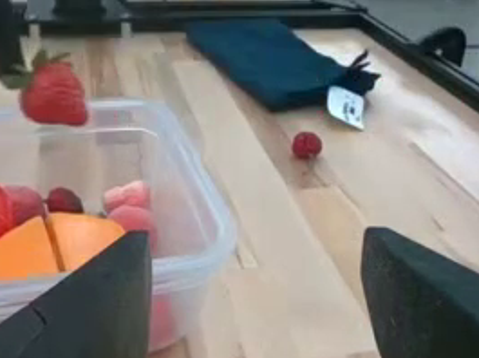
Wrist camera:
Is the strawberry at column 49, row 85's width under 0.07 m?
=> yes
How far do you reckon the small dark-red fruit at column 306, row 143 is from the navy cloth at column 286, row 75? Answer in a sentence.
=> Between the small dark-red fruit at column 306, row 143 and the navy cloth at column 286, row 75, the distance is 0.133 m.
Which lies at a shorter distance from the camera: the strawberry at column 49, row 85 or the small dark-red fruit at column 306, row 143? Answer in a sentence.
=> Of the strawberry at column 49, row 85 and the small dark-red fruit at column 306, row 143, the lower depth value goes to the strawberry.
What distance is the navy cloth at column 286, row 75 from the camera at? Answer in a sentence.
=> The distance from the camera to the navy cloth at column 286, row 75 is 0.569 m.
